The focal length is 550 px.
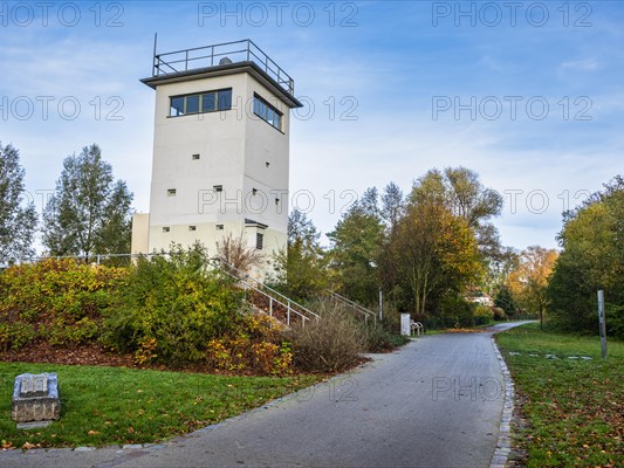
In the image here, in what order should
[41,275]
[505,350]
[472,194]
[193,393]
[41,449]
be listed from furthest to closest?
[472,194] > [505,350] > [41,275] > [193,393] > [41,449]

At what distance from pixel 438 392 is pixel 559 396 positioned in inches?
88.6

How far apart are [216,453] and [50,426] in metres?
2.43

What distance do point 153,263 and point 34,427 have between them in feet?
24.6

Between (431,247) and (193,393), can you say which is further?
(431,247)

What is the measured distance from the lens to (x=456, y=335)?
3249 centimetres

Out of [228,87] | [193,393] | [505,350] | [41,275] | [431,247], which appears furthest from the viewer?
[431,247]

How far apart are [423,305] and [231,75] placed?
20.5 metres

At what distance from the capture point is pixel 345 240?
47934 mm

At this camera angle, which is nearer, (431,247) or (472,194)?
(431,247)

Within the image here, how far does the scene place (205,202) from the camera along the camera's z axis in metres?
27.0

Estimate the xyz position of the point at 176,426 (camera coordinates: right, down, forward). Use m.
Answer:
(-1.84, 2.60, 7.48)

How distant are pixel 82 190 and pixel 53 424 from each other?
4061 centimetres

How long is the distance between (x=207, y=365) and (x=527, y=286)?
60080 mm

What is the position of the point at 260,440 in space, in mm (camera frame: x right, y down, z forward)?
(-650, 2607, 6981)

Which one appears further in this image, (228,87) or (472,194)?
(472,194)

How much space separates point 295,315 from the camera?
18985 mm

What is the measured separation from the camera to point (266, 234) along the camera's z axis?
92.3ft

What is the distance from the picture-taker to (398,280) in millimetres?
39400

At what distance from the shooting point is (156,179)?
2826 cm

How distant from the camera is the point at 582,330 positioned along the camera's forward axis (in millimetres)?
38698

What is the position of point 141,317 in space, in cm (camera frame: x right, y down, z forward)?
(-405, 198, 1311)

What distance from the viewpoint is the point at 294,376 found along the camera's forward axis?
486 inches
